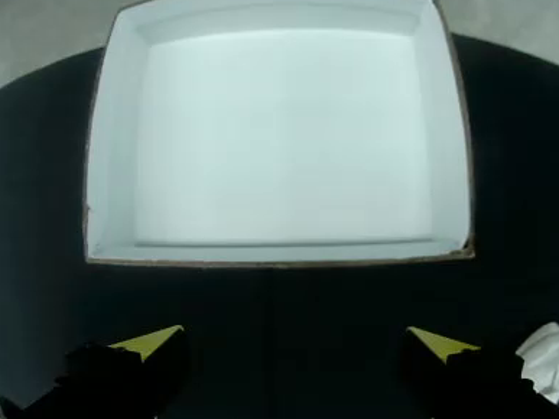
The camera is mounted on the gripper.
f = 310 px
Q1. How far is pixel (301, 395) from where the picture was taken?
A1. That's 0.343 meters.

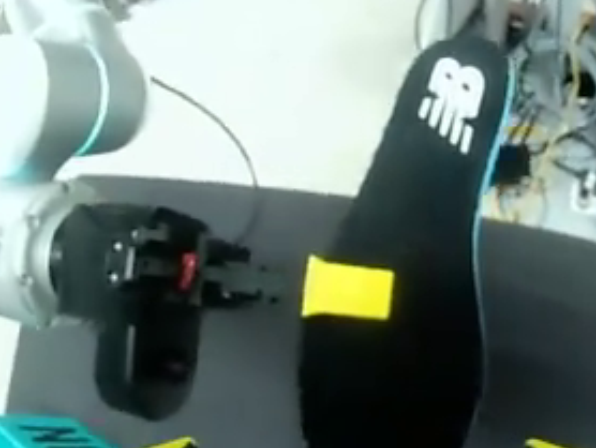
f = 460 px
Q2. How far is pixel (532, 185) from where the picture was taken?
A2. That's 1.058 meters.

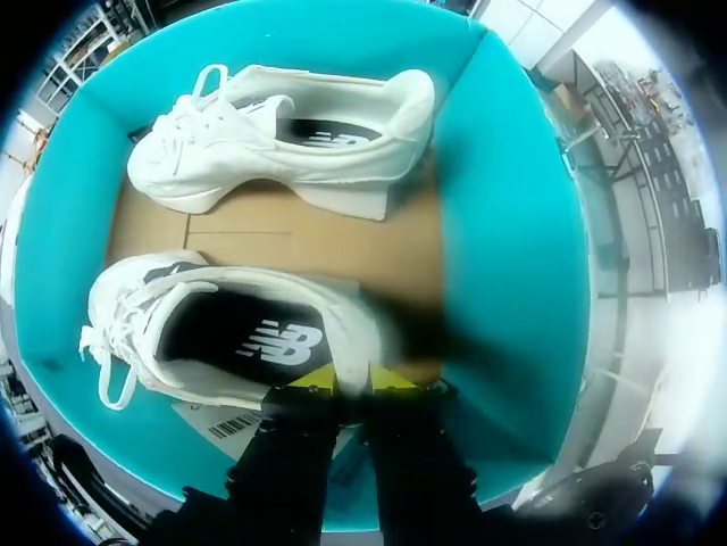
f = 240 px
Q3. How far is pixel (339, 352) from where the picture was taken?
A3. That's 0.106 meters.

